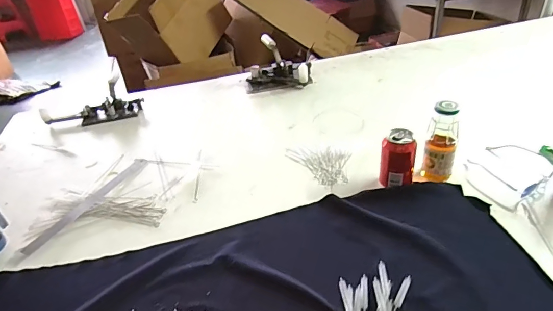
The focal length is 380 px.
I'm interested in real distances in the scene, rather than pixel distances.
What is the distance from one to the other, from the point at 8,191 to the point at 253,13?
4.601ft

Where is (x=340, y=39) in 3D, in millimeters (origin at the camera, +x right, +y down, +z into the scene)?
(347, -637, 2084)

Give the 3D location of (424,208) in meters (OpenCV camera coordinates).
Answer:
(0.274, 0.099, 0.707)

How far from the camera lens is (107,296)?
23.34 inches

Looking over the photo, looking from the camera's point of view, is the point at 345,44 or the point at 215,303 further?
the point at 345,44

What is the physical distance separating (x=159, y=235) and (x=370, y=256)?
0.377 meters

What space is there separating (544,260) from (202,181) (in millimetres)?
631

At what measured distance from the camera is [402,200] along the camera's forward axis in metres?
0.727

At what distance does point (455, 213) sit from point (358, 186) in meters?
0.181

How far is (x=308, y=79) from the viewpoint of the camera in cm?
117.1

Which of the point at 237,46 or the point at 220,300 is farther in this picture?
the point at 237,46

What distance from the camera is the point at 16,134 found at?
1032mm

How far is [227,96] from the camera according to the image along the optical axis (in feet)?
3.795

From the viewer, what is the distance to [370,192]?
0.749 meters

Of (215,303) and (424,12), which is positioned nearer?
(215,303)

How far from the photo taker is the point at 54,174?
927mm

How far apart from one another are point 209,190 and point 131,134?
404 mm

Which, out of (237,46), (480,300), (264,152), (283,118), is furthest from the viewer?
(237,46)

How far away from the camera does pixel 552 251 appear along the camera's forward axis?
0.602m

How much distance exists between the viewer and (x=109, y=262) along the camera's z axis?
654 mm

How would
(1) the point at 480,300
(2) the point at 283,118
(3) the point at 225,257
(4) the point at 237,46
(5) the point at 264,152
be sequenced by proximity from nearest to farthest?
(1) the point at 480,300, (3) the point at 225,257, (5) the point at 264,152, (2) the point at 283,118, (4) the point at 237,46

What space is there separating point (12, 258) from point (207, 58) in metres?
1.396

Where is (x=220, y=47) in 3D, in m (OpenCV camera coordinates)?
(-0.283, -0.546, 1.932)
